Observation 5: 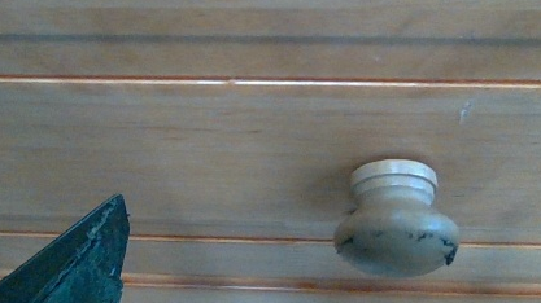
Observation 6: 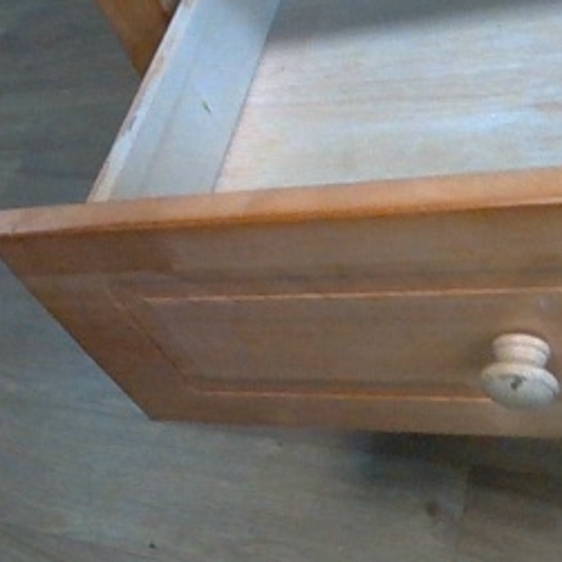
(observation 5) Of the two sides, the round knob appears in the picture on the right.
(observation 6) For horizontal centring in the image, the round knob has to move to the left.
